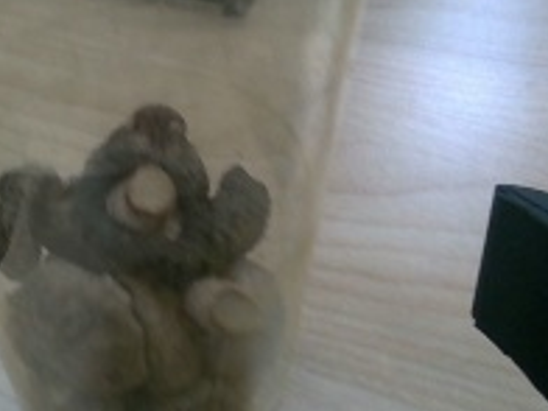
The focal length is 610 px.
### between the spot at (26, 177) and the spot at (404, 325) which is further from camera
Of the spot at (26, 177) and the spot at (404, 325), the more distant from the viewpoint is the spot at (404, 325).

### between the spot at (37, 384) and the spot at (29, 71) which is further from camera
Of the spot at (37, 384) and the spot at (29, 71), the more distant from the viewpoint is the spot at (37, 384).

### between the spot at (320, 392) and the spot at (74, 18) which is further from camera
Of the spot at (320, 392) and the spot at (74, 18), the more distant from the viewpoint is the spot at (320, 392).

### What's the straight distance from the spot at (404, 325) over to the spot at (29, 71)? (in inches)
Measured point to point, the spot at (404, 325) and the spot at (29, 71) are 4.7 inches apart.

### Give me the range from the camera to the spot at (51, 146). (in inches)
Relative to the camera, the spot at (51, 146) sits at a depth of 2.8 inches.

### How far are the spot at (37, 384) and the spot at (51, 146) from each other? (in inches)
The segment joining the spot at (37, 384) and the spot at (51, 146) has a length of 2.2 inches.

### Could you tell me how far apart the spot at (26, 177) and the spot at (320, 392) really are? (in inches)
The distance from the spot at (26, 177) to the spot at (320, 392) is 3.7 inches.

